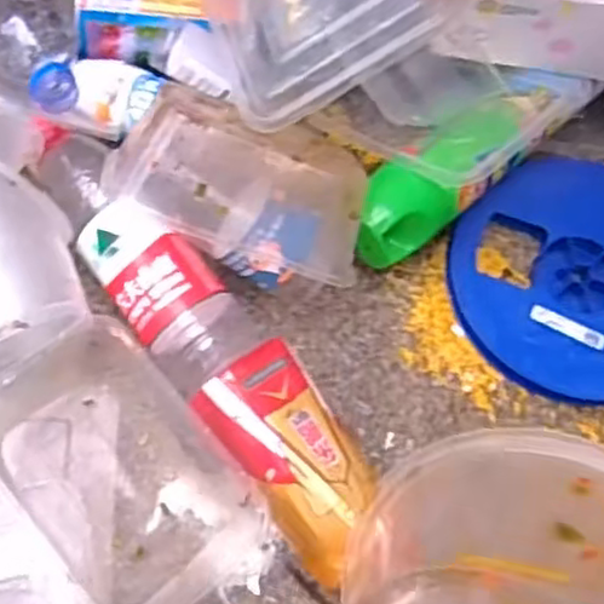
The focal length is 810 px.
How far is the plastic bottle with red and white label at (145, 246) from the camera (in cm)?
53.1
